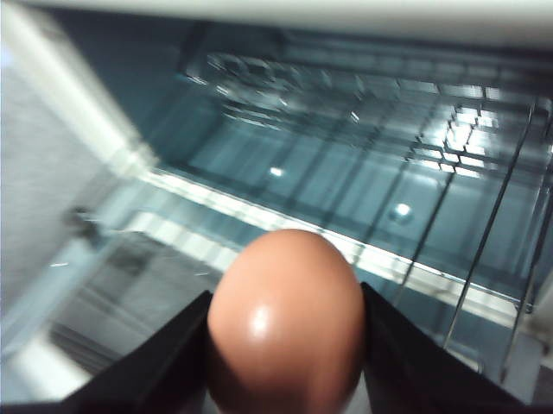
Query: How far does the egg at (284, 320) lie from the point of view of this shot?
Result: I'd say 85 mm.
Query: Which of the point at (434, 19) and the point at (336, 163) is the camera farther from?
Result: The more distant is the point at (336, 163).
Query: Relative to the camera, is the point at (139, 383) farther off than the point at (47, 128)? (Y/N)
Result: N
